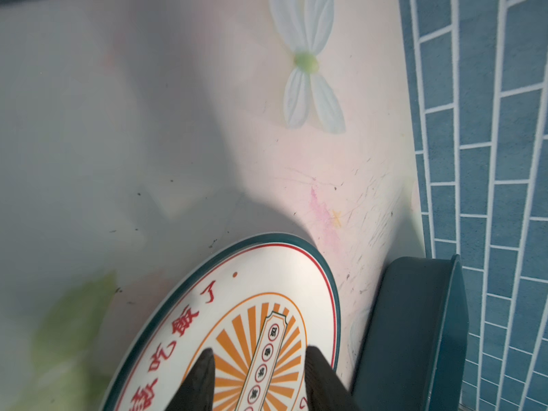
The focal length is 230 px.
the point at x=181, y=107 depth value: 11 cm
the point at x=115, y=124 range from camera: 9 cm
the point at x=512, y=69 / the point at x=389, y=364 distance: 36 cm
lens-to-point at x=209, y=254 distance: 13 cm
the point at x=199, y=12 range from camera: 12 cm
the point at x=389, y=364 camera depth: 24 cm
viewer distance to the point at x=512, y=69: 31 cm
